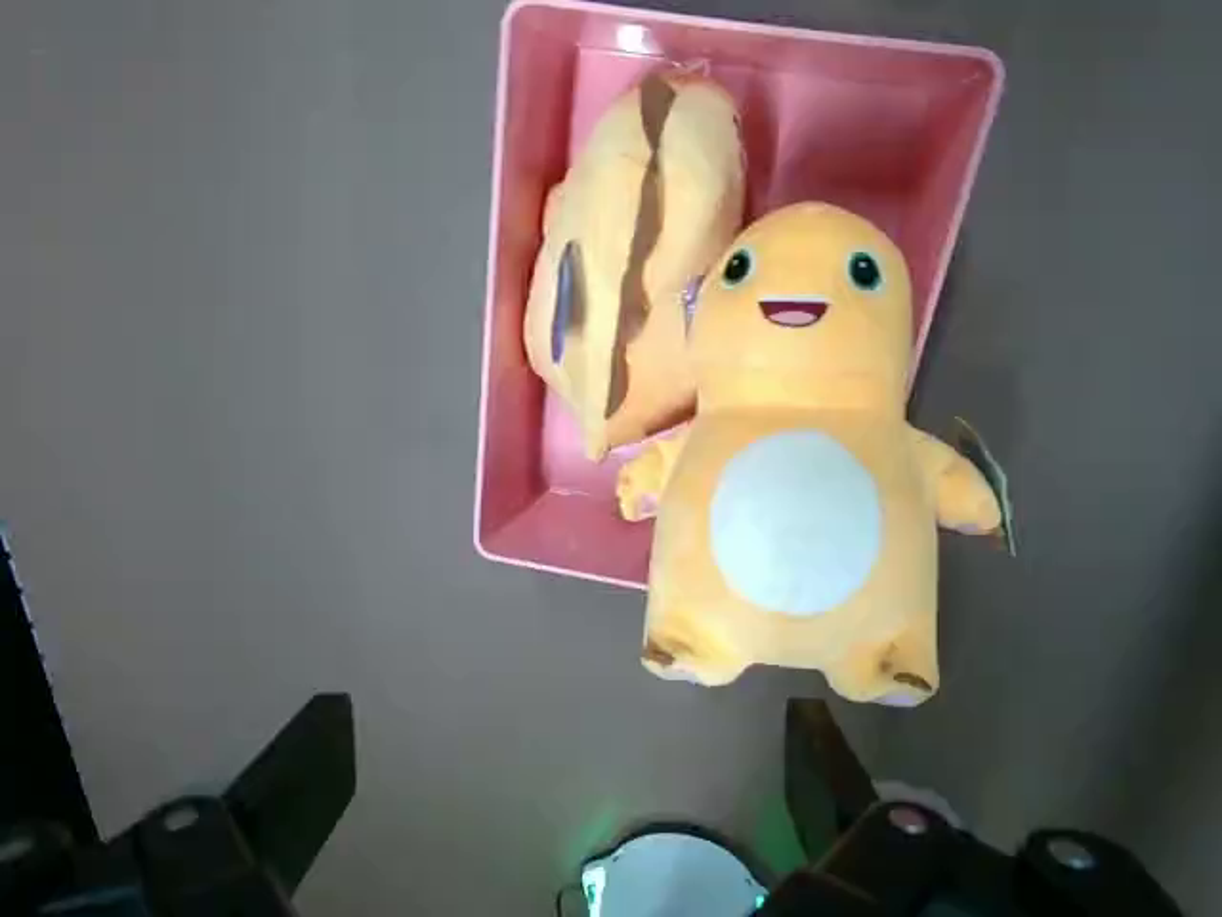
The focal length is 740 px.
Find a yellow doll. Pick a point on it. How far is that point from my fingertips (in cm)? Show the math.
Where the fingertips would meet: at (575, 709), depth ≈ 15.6 cm
Yellow doll: at (799, 495), depth ≈ 33.3 cm
Forward = object depth - fingertip depth = 33.3 - 15.6 = 17.7 cm
Right of the fingertips ≈ 9.1 cm
Down from the fingertips ≈ -3.9 cm
Distance = sqrt(forward^2 + right^2 + down^2) = sqrt(17.7^2 + 9.1^2 + (-3.9)^2) = 20.3 cm
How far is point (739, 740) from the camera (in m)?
0.63
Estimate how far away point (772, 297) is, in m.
0.35
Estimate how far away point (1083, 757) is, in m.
0.58
